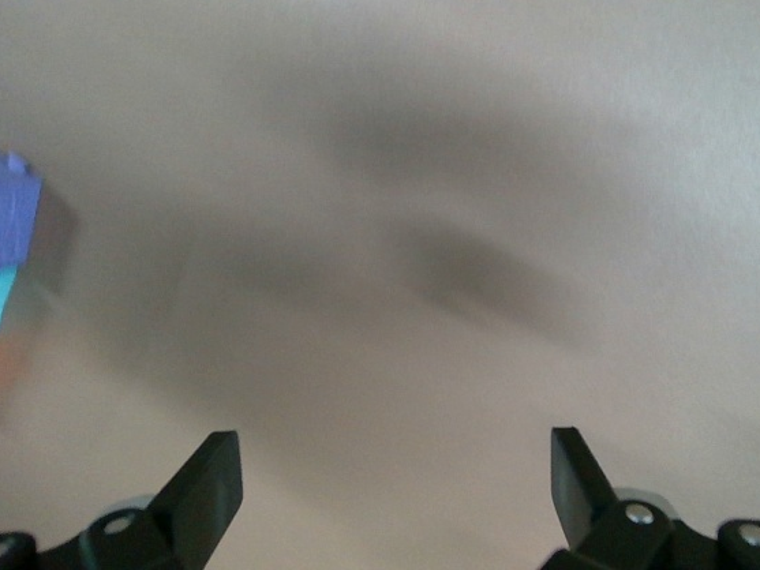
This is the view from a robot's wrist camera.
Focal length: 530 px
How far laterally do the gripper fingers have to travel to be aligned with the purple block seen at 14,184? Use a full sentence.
The sideways correction needed to align the end effector with the purple block seen at 14,184 is 228 mm left.

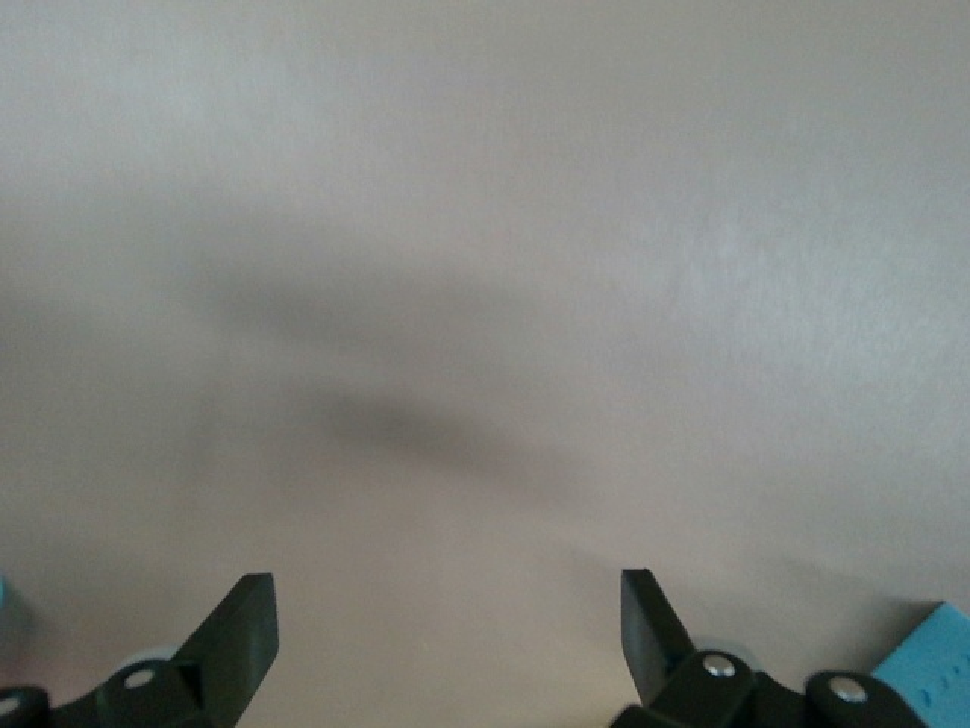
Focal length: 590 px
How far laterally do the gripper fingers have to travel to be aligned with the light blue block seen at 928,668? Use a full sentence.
The sideways correction needed to align the end effector with the light blue block seen at 928,668 is 202 mm right.

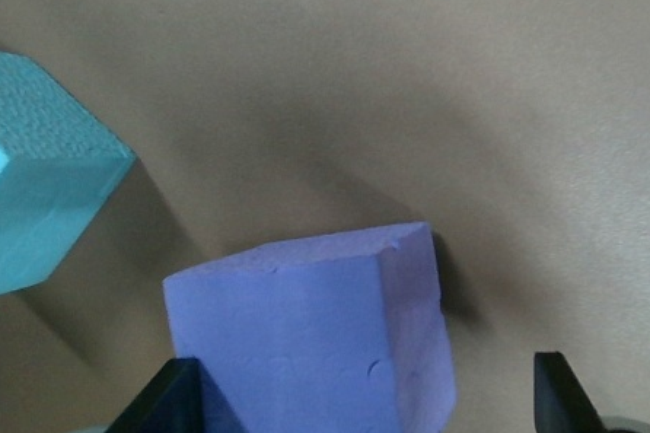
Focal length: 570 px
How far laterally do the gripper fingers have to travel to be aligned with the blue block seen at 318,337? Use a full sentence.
The sideways correction needed to align the end effector with the blue block seen at 318,337 is 11 mm left.

